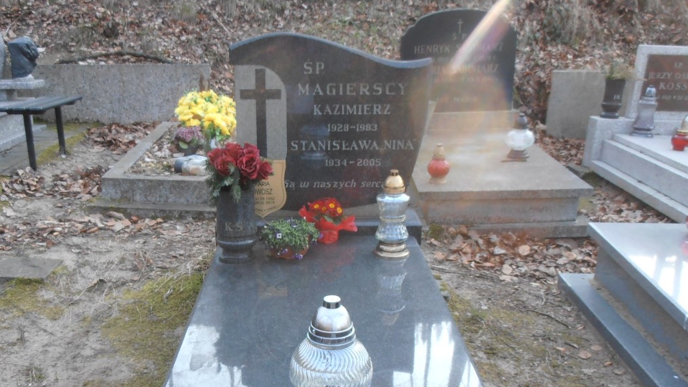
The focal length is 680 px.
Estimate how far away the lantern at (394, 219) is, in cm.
285.1
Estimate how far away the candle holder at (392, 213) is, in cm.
285.1
